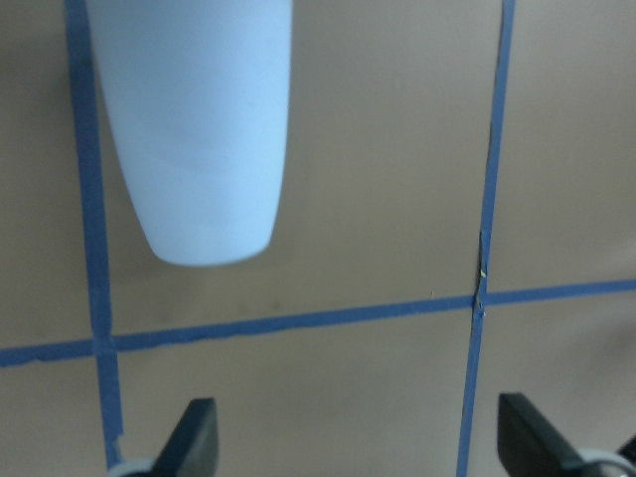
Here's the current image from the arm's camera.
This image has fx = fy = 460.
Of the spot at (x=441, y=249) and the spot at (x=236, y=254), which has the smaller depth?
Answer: Closer: the spot at (x=236, y=254)
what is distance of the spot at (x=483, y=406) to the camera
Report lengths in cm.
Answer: It's about 35.2 centimeters away.
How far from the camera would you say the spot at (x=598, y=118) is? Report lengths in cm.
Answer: 33.4 centimeters or so.
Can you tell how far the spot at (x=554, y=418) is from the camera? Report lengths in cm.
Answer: 38.4 centimeters.
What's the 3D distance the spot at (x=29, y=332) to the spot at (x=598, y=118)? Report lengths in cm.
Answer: It's about 38.9 centimeters.
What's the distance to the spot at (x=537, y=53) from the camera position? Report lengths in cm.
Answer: The depth is 30.5 centimeters.
